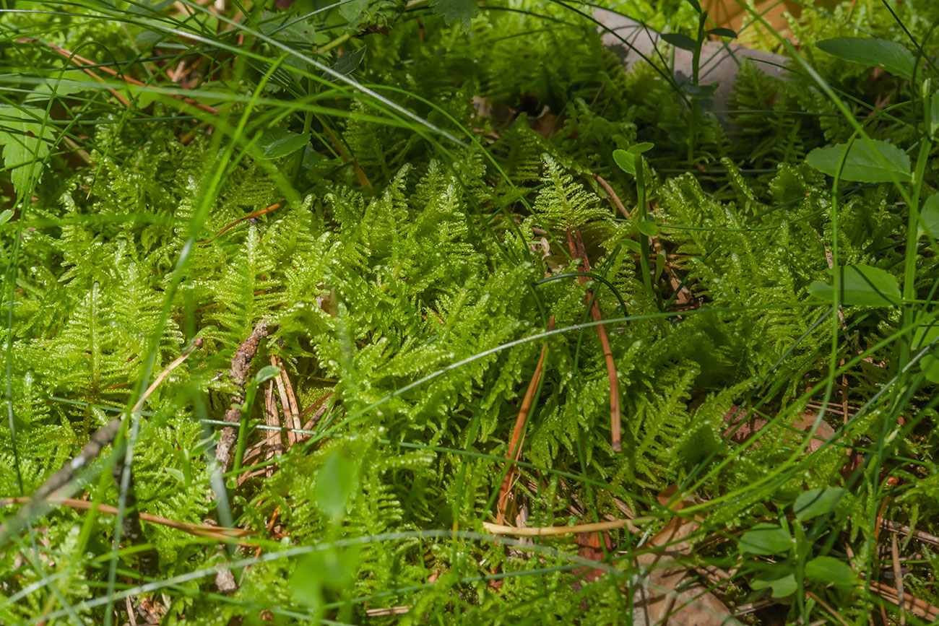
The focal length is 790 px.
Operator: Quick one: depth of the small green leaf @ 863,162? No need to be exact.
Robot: 14 cm.
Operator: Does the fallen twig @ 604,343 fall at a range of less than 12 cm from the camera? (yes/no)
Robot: No
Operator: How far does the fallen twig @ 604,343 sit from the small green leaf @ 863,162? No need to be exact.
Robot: ~6 cm
